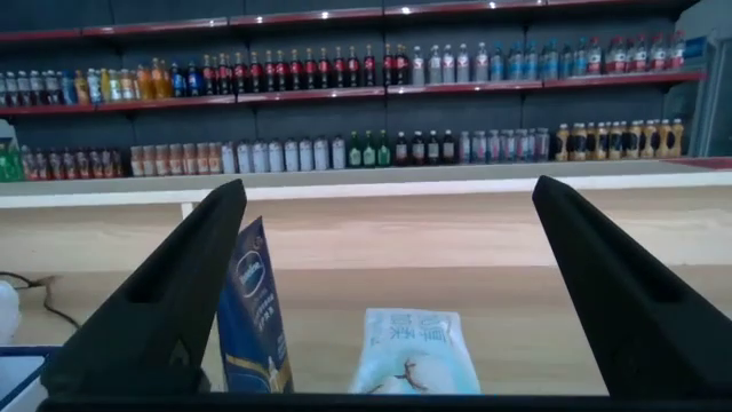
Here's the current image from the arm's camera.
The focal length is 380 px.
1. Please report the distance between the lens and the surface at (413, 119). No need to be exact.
2.0 metres.
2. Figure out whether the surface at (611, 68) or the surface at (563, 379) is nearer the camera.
The surface at (563, 379).
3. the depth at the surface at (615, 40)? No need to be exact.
1.8 metres.
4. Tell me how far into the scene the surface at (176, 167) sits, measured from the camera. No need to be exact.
2.0 metres.
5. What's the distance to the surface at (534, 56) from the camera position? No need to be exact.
1.8 metres.
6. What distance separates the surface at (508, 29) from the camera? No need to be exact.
1.9 metres.
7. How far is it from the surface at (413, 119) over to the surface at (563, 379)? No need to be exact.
1.8 metres.
